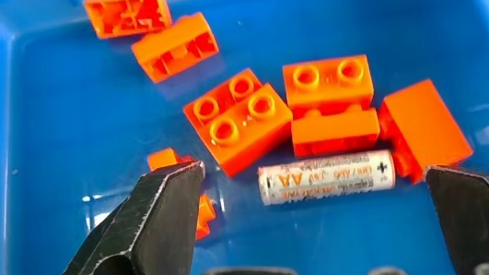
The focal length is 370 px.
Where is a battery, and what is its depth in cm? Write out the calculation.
Pixel: (325, 177)
Edges: (258, 186), (394, 168)
Apparent span = sqrt((394 - 258)^2 + (186 - 168)^2) = 137 px
True span: about 4.7 cm
Distance from the camera = focal length * true span / apparent span = 370 * 4.7 / 137 = 12.7 cm
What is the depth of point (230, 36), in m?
0.161
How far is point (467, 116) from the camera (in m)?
0.140
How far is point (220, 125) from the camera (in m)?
0.126
